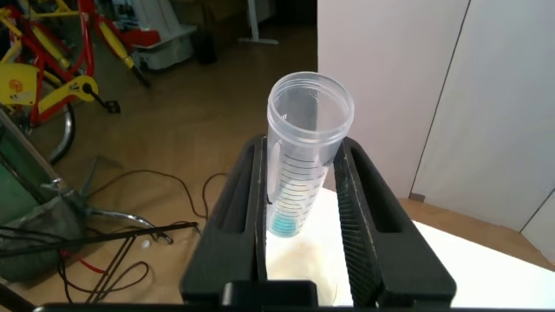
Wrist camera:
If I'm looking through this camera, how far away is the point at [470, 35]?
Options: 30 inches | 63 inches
30 inches

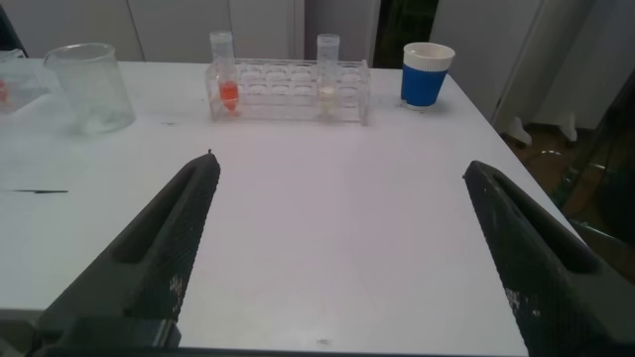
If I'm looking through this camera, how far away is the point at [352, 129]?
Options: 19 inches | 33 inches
19 inches

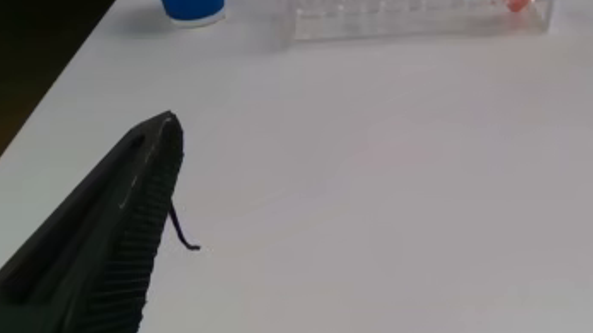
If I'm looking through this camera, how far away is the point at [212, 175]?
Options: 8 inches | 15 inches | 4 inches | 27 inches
15 inches

